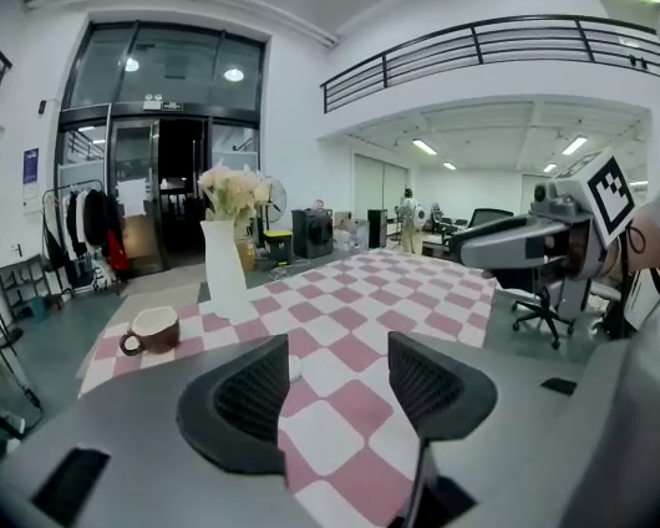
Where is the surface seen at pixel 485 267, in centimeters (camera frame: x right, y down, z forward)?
(14.9, 0.6, 14.9)

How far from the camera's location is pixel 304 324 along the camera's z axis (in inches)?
16.79

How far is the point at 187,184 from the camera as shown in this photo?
8.575 ft

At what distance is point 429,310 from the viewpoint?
0.449 m

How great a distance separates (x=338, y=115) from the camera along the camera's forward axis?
9.623 ft

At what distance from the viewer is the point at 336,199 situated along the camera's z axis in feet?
14.184

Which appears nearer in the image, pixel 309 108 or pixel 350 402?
pixel 350 402

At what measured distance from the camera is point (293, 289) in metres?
0.592

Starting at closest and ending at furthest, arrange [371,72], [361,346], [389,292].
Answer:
[361,346] → [389,292] → [371,72]

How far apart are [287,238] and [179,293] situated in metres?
1.641

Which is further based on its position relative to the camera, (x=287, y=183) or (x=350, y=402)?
(x=287, y=183)

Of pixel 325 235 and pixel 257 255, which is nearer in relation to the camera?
pixel 257 255

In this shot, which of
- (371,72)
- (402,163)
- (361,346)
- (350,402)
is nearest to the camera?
(350,402)

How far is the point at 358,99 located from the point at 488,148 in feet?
10.961

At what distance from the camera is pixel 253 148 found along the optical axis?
3054 millimetres

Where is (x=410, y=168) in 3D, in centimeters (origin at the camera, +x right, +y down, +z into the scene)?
(298.5, -352.2, 607.3)

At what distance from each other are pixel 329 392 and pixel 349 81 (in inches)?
174.21

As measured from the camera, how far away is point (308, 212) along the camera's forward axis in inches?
120.41

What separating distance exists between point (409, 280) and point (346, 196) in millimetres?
4273

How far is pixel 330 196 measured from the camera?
4.165 metres

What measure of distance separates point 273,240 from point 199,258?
63.03 inches

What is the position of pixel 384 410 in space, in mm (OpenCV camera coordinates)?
(74, 211, 230)

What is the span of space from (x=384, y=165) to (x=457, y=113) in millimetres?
3366
